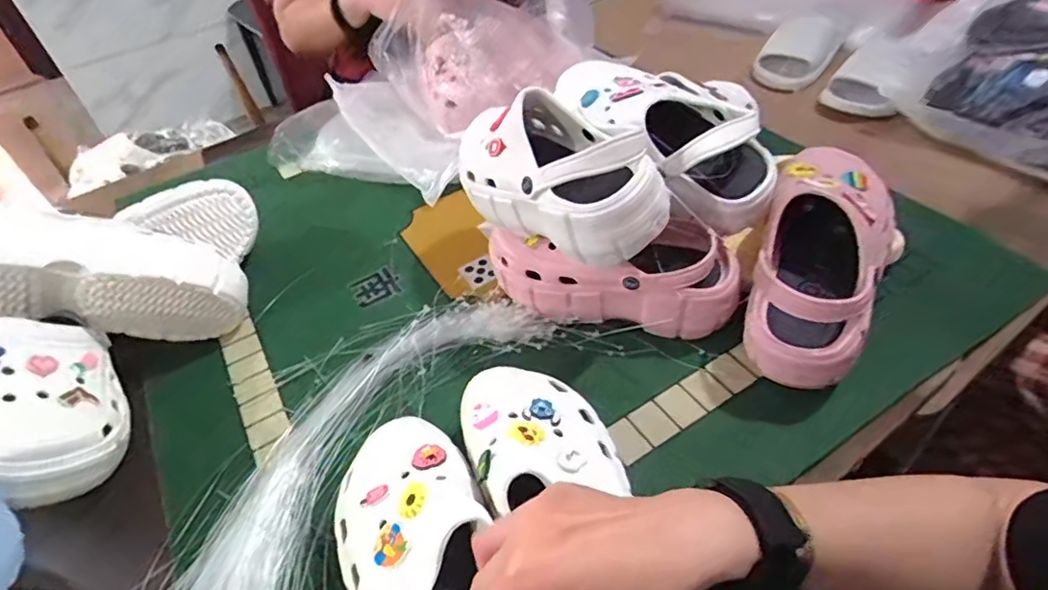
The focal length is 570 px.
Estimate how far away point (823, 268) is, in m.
0.48
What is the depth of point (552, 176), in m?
0.48
